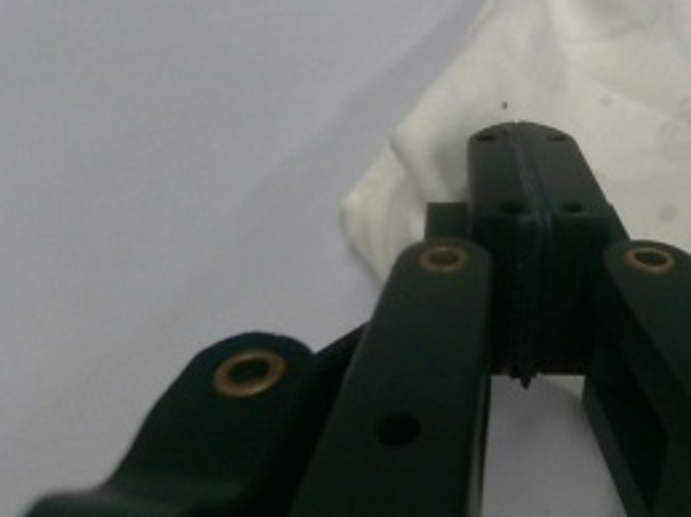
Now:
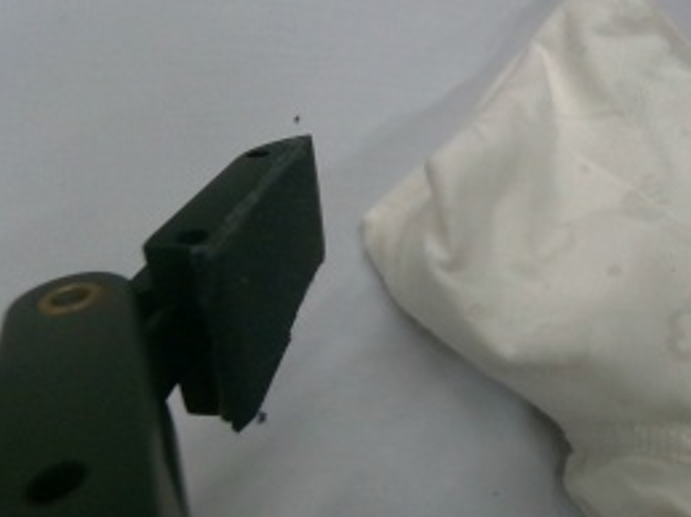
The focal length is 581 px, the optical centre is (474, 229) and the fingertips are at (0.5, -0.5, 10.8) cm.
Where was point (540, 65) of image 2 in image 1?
out of view
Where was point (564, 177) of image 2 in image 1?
[581, 115]
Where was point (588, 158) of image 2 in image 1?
[609, 88]
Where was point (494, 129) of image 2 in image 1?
[472, 75]
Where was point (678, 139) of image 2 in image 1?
out of view
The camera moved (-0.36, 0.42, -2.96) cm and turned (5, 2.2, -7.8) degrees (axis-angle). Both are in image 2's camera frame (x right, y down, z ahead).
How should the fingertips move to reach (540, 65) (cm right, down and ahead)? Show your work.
Same point in image 1: out of view, so can't triangulate
Estimated depth ≈ 18.5 cm
Right of the camera = (x - centre x) · depth / focal length = (540 - 474) · 18.5 / 581 = 2.1 cm
Down from the camera = (y - centre y) · depth / focal length = (65 - 229) · 18.5 / 581 = -5.2 cm
Offset = (right, down, depth) - fingertips = (2.1, -5.2, 18.5) - (0.5, -0.5, 10.8) = (1.6, -4.7, 7.7) cm
Between the fingers? no
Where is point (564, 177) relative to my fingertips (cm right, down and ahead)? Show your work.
Same point in image 1: (581, 115)
Lens distortion: small
Corrected for the turn = (581, 115) rotated by (-5, -2.2, 7.8) degrees = (568, 181)
Shift in x = 568 - 564 = 4 px, too small to triangulate
Estimated depth ≈ 16.8 cm
Right of the camera = (x - centre x) · depth / focal length = (564 - 474) · 16.8 / 581 = 2.6 cm
Down from the camera = (y - centre y) · depth / focal length = (177 - 229) · 16.8 / 581 = -1.5 cm
Offset = (right, down, depth) - fingertips = (2.6, -1.5, 16.8) - (0.5, -0.5, 10.8) = (2.1, -1.0, 6.0) cm
Between the fingers? no
